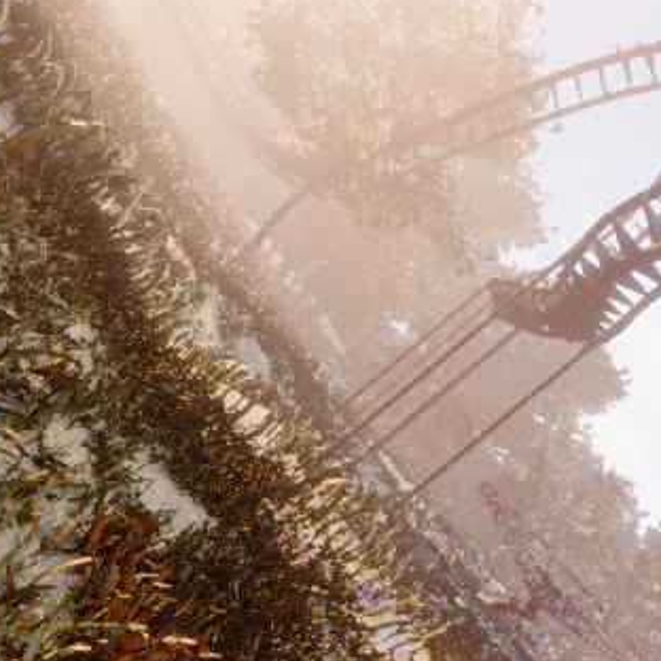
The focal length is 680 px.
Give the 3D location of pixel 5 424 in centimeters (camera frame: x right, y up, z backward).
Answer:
(-196, -57, -399)

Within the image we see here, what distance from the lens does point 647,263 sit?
14.9 m

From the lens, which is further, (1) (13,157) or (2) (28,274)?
(1) (13,157)

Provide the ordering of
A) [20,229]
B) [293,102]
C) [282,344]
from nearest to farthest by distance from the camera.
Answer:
[20,229] < [282,344] < [293,102]

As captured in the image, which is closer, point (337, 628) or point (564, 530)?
point (337, 628)

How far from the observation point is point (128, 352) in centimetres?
922

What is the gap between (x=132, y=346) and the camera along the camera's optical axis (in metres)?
9.32

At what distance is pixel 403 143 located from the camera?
103 ft

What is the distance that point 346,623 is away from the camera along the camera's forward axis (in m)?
9.74

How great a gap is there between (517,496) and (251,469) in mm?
63426

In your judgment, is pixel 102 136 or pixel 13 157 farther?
pixel 102 136

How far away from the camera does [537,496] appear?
69.0 metres

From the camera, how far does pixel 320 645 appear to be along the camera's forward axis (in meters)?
8.48

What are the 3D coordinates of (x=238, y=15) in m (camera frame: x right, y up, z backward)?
(-10.01, 33.47, -73.88)

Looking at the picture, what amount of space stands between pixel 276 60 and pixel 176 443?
94.0 feet

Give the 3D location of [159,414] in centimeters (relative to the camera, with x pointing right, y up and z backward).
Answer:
(-230, -113, -898)

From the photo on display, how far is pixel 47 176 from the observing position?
26.2 ft

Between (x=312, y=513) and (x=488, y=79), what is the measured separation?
29682 millimetres

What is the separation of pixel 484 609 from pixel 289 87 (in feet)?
84.6

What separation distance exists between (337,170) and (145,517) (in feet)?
104

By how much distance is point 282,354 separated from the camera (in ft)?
88.6

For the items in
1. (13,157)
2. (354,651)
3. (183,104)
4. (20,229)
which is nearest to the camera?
(20,229)

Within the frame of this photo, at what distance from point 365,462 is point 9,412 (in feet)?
96.0
